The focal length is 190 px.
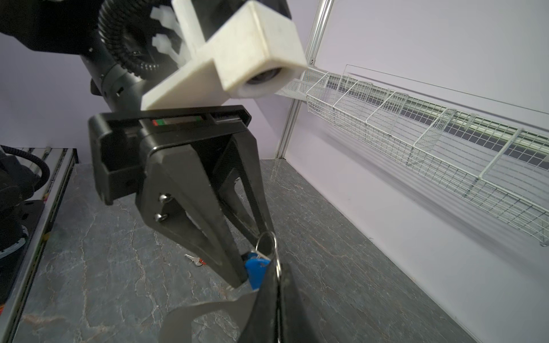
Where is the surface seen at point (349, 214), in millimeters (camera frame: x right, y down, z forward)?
(252, 161, 670)

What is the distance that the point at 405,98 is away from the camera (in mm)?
516

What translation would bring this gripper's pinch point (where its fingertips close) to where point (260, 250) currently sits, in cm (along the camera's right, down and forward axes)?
(-1.1, 0.6, 4.2)

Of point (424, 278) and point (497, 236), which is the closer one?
point (497, 236)

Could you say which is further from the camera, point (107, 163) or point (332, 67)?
point (332, 67)

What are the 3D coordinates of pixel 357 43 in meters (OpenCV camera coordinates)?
(0.264, -0.371, 0.631)

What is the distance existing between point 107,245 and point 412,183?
28.48 inches

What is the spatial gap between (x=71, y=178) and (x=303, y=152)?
2.398ft

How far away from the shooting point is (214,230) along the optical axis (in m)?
0.106

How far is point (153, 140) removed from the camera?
0.101 meters

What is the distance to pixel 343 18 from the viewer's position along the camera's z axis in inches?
26.55

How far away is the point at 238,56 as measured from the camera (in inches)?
2.72

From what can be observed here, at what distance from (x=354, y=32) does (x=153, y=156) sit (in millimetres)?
750

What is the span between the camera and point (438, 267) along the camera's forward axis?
49.2 cm

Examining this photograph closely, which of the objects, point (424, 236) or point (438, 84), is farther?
point (424, 236)

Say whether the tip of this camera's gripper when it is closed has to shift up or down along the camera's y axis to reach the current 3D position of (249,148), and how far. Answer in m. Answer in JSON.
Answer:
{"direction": "up", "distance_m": 0.062}

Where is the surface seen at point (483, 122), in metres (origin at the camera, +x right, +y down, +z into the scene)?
(0.436, -0.084, 0.406)

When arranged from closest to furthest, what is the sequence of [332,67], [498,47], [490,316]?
[498,47]
[490,316]
[332,67]

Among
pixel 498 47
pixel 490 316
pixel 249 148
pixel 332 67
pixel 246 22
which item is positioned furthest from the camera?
pixel 332 67

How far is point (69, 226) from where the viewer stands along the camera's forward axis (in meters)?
0.365

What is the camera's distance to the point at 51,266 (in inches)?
12.02

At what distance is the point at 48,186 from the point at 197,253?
54.3 centimetres

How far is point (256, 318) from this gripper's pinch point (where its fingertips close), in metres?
0.032

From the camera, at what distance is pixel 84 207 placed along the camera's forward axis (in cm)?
40.6

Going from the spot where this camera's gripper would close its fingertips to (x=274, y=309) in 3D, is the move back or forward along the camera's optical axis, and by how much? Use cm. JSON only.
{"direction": "back", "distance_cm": 2.7}

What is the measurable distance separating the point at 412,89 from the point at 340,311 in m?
0.530

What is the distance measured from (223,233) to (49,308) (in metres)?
0.356
